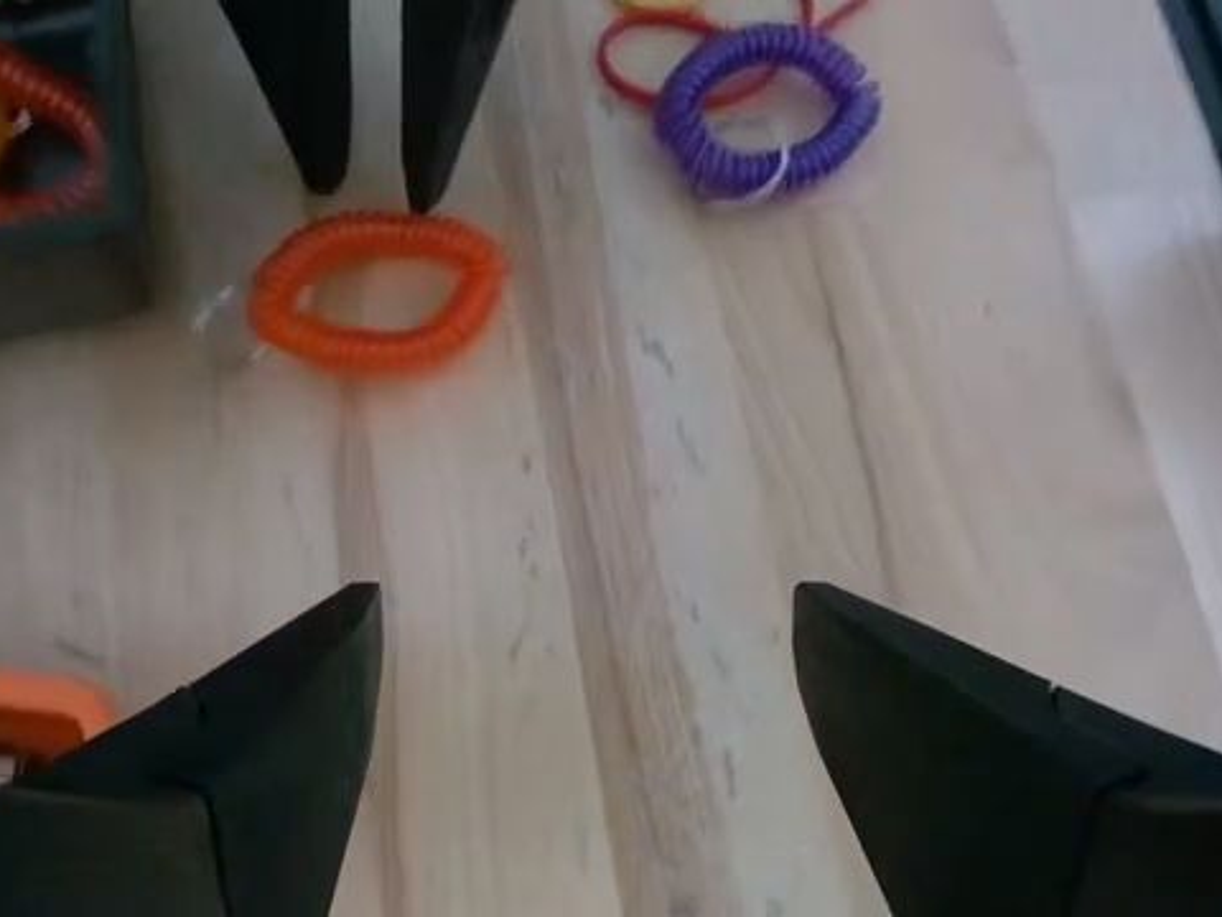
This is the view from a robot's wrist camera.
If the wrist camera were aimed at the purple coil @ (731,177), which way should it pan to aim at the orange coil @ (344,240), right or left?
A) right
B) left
B
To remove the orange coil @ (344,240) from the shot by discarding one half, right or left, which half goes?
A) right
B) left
B
